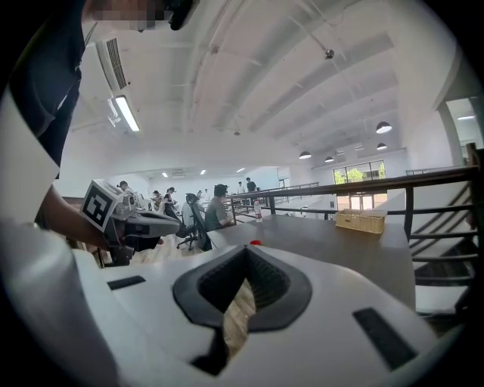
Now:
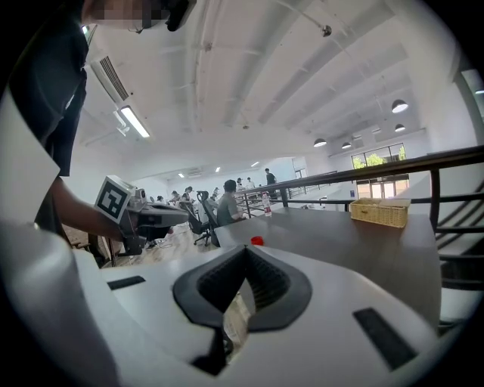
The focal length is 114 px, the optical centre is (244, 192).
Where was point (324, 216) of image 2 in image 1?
[311, 223]
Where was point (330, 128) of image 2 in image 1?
[315, 142]
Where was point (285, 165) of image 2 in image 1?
[270, 173]
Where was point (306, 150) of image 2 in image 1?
[291, 161]
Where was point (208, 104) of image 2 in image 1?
[203, 106]
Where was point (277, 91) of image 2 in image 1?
[271, 102]
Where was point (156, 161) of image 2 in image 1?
[142, 157]
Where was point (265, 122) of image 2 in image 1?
[255, 131]
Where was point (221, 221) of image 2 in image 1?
[209, 226]
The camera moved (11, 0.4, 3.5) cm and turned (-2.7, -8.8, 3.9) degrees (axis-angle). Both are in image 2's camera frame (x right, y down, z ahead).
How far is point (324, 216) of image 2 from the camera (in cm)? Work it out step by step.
Match in image 1: (311, 223)
Lens distortion: too large to triangulate
Estimated depth ~ 69.3 cm
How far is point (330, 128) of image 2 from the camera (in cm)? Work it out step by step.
Match in image 1: (315, 142)
Lens distortion: too large to triangulate
Estimated depth ~ 444.0 cm
